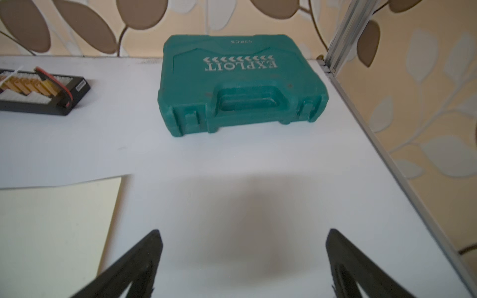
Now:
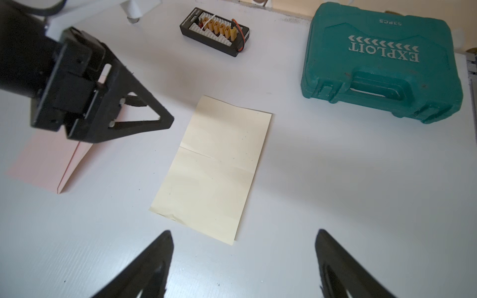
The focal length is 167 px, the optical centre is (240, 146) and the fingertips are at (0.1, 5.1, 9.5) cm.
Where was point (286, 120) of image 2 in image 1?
[151, 174]
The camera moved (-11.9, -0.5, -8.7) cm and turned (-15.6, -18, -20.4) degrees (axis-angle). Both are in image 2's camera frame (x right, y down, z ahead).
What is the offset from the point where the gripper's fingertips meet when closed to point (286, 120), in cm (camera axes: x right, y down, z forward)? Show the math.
Match in image 1: (151, 174)
Lens distortion: small
Corrected for the turn = (151, 174) rotated by (15.6, 18, 20.4) degrees = (213, 107)
Shift in x = 213 - 286 = -73 px
Pixels from centre = 213 - 240 = -27 px
Depth = (focal length × move right - pixels from centre × move ahead) / shift = (167 × (-11.9) - (-27) × (-8.7)) / (-73) = (-1987.3 - 234.9) / (-73) = -2222.2 / (-73) = 30.4 cm
Right of the camera ≈ 8.3 cm
Down from the camera ≈ -4.5 cm
Offset = (right, down, depth) - fingertips = (8.3, -4.5, 30.4) - (0.1, 5.1, 9.5) = (8.2, -9.6, 20.9) cm
Between the fingers? no
